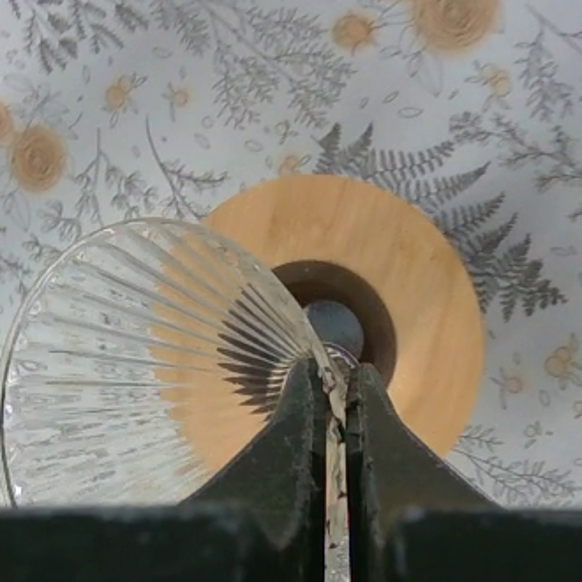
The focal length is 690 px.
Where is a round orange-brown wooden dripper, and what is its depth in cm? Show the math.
Location: (341, 223)
Opposite edges: (276, 180), (478, 382)
Size in pixels = sqrt((478 - 276)^2 + (382 - 180)^2) = 286 px
Actual size: about 9.8 cm
Depth = focal length * actual size / size in pixels = 690 * 9.8 / 286 = 23.6 cm
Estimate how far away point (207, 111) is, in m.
0.400
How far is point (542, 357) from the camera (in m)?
0.366
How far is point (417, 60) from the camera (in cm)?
37.1
